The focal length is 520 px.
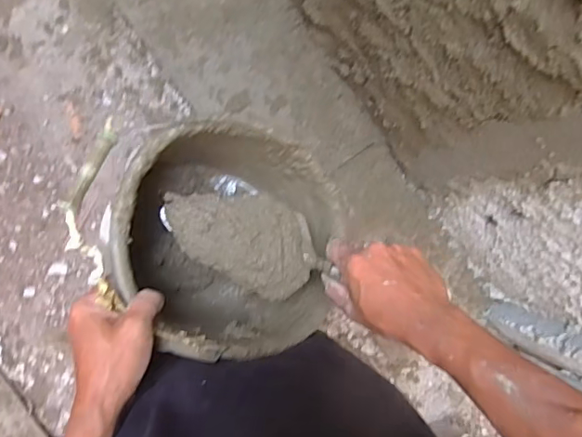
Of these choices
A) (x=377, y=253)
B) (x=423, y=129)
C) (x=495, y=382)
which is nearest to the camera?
(x=495, y=382)

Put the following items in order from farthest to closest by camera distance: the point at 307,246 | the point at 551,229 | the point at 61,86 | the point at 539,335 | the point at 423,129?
the point at 61,86 → the point at 539,335 → the point at 423,129 → the point at 551,229 → the point at 307,246

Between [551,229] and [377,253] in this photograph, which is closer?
[377,253]

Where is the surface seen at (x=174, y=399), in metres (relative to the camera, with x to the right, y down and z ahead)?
(-0.098, 0.152, 0.435)

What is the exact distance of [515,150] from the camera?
82.9 cm

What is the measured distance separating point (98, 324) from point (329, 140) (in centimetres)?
90.9

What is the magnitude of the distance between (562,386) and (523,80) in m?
0.435

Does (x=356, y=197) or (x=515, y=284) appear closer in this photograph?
(x=515, y=284)

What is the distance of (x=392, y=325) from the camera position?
479 millimetres

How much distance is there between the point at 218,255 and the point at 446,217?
920 mm

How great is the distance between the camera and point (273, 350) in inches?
22.36

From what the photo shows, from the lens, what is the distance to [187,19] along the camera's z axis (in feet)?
3.907

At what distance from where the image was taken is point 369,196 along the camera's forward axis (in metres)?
1.346

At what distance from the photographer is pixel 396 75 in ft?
3.213

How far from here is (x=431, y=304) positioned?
1.567 ft

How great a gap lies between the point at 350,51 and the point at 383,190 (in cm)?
37.2

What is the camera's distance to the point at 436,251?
135.9cm

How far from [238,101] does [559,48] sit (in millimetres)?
789

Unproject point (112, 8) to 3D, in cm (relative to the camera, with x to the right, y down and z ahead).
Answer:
(-44.0, -51.7, 127.3)

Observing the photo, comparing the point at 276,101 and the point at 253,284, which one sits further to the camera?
the point at 276,101

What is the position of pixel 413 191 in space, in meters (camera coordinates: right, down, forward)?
(0.311, -0.070, 1.325)

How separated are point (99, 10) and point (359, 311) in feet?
3.677

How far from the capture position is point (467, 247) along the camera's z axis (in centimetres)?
132.5
